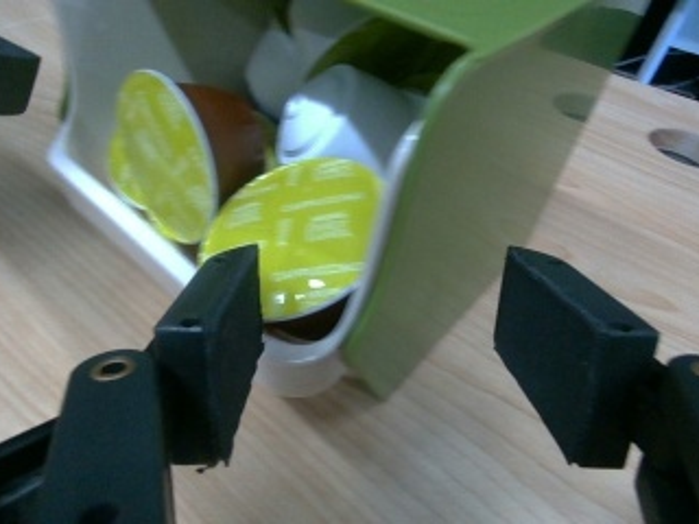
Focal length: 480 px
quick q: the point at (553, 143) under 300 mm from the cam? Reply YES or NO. YES
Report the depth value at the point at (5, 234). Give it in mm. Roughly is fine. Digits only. 216
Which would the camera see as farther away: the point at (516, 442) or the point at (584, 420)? point at (516, 442)
